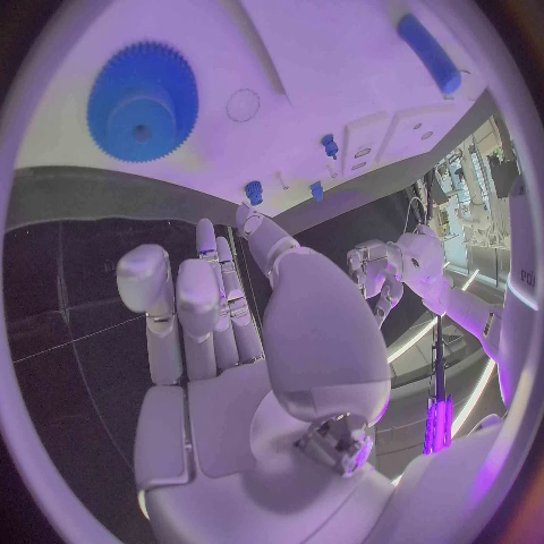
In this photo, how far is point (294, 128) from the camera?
11.5cm

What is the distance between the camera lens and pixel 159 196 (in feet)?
0.43

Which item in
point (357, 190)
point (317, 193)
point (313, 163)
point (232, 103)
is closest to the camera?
point (232, 103)

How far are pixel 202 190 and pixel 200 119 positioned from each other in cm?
8.8

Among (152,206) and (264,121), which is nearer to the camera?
(264,121)

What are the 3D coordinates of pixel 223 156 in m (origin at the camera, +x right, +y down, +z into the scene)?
(-0.040, -0.085, 0.123)

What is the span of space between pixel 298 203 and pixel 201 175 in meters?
0.24

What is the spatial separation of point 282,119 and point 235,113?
0.135ft

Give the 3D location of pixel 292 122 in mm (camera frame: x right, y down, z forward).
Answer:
(23, -104, 108)

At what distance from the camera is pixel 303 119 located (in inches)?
4.18

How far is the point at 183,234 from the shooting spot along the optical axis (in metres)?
0.72

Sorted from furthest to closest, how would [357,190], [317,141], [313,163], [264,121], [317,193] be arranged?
1. [357,190]
2. [317,193]
3. [313,163]
4. [317,141]
5. [264,121]

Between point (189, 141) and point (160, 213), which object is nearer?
point (189, 141)

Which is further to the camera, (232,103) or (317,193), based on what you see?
(317,193)

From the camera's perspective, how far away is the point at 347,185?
11.49 inches

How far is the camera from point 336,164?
0.644 feet

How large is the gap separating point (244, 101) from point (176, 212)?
0.486ft

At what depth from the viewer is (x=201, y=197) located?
0.564 feet

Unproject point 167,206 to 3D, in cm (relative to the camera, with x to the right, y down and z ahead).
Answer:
(-12.1, -6.3, 15.6)

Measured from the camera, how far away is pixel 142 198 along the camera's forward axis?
12.0 cm

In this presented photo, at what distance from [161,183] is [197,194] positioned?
51 millimetres

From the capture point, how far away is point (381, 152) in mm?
165
